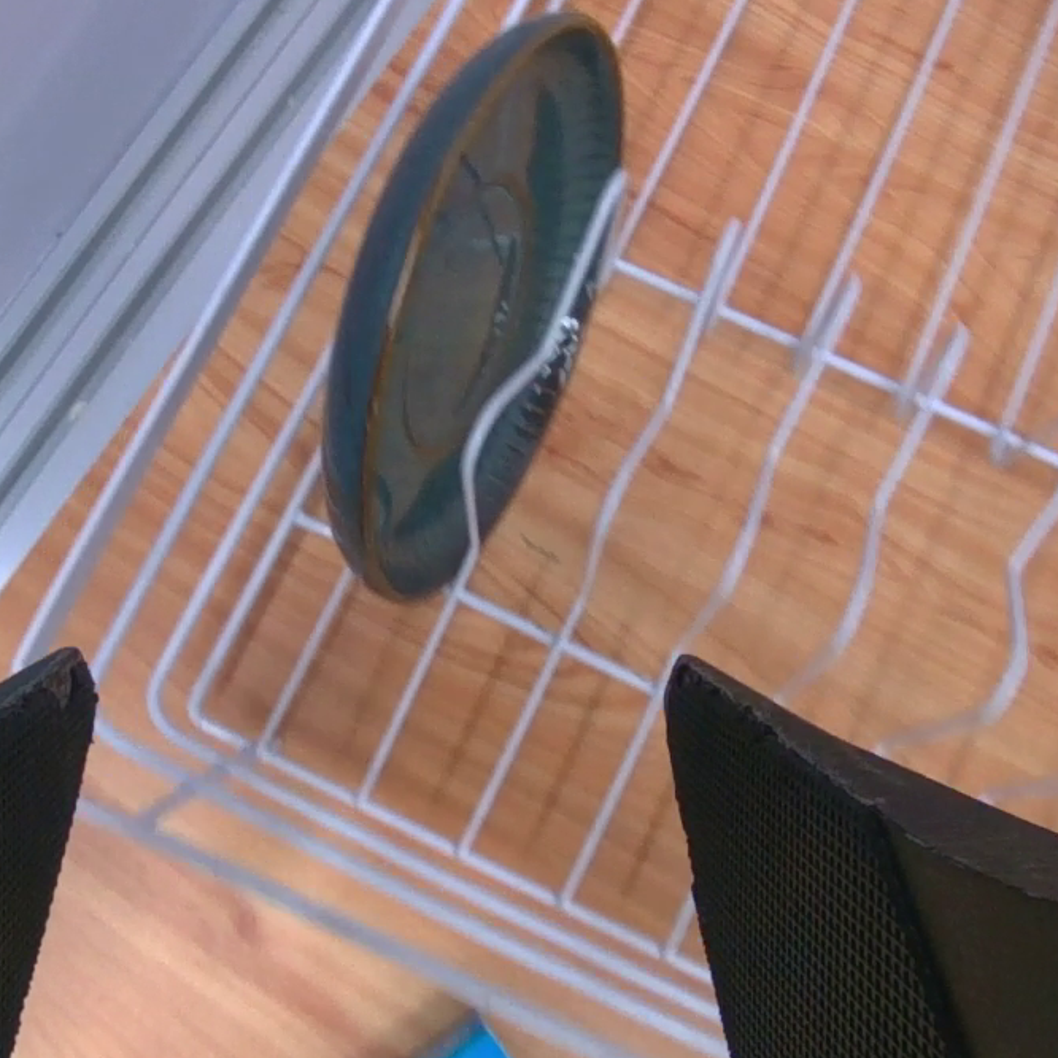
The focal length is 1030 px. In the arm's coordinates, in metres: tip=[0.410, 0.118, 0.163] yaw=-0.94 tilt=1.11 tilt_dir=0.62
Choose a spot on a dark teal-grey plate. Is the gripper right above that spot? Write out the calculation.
Dark teal-grey plate: at (504, 169)
Where the gripper would land: (369, 743)
Gap right in the picture ≈ 0.028 m
Gap up in the picture ≈ 0.117 m
Picture right, in the arm's axes = (cos(yaw), sin(yaw)) = (cos(-0.94), sin(-0.94)) = (0.590, -0.808)
Picture up, in the arm's axes = (-sin(yaw), cos(yaw)) = (0.808, 0.590)
Move = gap right × picture right + gap up × picture up = 0.028 × (0.590, -0.808) + 0.117 × (0.808, 0.590) = (0.111, 0.046) m
Goal = tip + move = (0.410, 0.118) + (0.111, 0.046) = (0.521, 0.164) m
Length of the move = √(0.111² + 0.046²) = 0.120 m
Lined up (within 0.02 m)? 0.120 ≥ 0.02, so no
